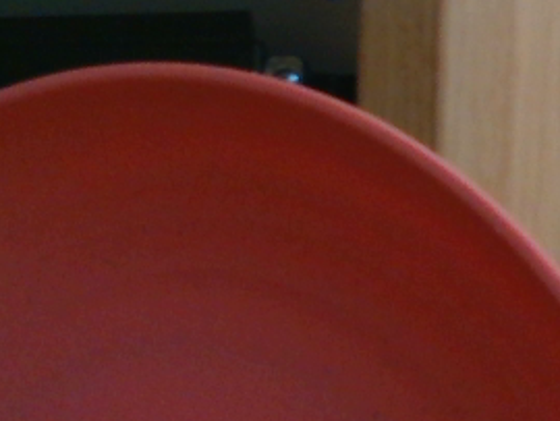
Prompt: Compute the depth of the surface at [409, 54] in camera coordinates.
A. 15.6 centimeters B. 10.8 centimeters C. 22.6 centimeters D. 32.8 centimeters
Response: D

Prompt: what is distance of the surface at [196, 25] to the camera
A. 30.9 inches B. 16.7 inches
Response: B

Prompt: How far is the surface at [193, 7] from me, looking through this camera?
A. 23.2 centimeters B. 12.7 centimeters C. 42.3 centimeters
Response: C

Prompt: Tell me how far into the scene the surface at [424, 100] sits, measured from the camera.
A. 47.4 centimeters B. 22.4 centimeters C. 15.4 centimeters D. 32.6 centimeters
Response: D

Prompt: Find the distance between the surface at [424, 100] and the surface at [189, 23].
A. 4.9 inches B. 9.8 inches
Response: A

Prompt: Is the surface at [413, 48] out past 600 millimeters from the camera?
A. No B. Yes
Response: A

